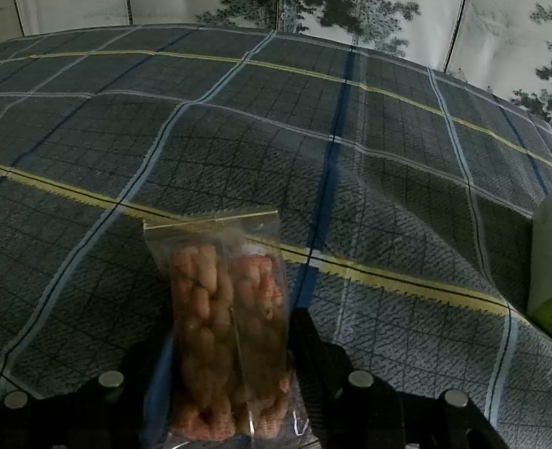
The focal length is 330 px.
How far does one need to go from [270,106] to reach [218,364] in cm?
20.2

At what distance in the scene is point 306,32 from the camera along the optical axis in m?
0.780

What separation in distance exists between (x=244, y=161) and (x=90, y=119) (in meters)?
0.137

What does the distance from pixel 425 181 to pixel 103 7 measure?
113.8 centimetres

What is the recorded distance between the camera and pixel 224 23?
80.7 cm

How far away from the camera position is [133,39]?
14.17 inches

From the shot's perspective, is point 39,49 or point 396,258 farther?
point 39,49

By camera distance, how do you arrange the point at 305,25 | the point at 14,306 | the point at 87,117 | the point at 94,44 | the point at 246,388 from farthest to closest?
the point at 305,25 → the point at 94,44 → the point at 87,117 → the point at 14,306 → the point at 246,388

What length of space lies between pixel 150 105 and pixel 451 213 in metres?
0.225

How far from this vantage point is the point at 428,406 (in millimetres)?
72

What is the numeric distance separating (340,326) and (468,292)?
6.5 centimetres

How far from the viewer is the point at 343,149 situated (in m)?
0.214

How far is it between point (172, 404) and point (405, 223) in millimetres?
130

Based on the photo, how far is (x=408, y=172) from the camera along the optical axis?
20.7 centimetres

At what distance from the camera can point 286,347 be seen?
0.105 metres

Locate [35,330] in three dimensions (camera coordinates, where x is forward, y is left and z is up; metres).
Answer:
(0.110, 0.105, -0.047)

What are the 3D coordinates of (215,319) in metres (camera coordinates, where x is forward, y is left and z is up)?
(0.105, 0.020, -0.032)

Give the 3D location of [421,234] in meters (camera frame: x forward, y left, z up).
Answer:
(0.151, -0.072, -0.005)

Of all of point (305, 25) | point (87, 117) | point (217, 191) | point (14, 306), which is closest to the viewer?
point (14, 306)

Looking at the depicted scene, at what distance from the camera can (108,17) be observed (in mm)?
843

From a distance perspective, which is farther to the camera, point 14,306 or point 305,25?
point 305,25

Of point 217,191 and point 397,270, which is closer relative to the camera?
point 397,270

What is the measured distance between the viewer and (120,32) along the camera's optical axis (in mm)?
386
